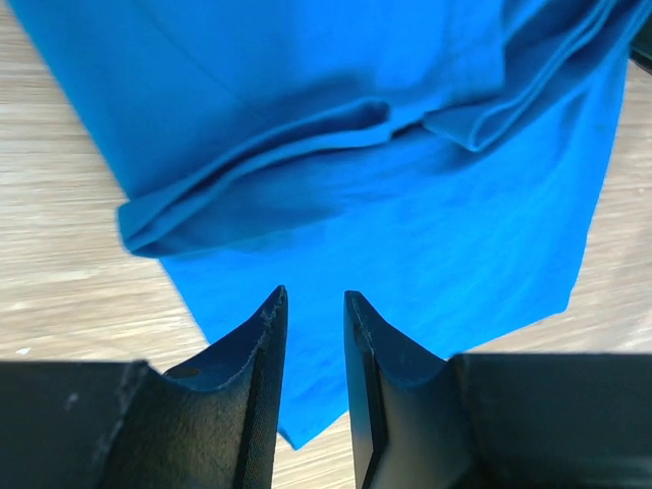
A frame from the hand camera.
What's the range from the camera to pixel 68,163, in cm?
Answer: about 14.0 cm
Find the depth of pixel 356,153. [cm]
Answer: about 16.2 cm
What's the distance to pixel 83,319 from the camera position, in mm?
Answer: about 179 mm
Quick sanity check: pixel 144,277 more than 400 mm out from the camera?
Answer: no
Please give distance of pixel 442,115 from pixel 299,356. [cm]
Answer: about 14.1 cm
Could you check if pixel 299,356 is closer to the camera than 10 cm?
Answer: no
